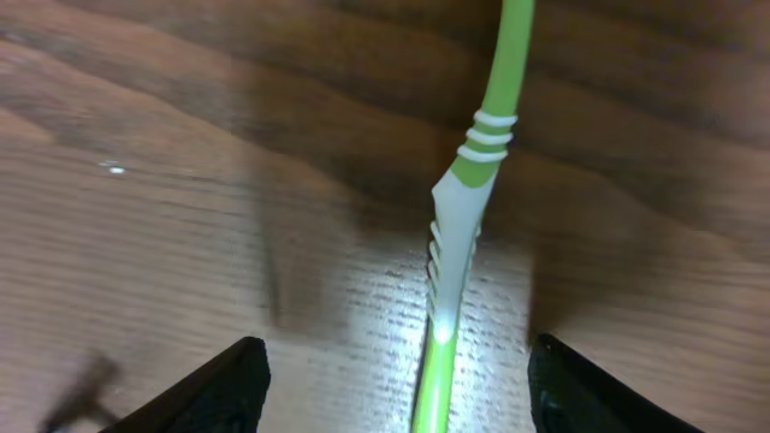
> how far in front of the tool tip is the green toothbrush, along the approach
0.7 cm
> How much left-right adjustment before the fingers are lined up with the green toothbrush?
right by 1.7 cm
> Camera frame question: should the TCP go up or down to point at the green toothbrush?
up
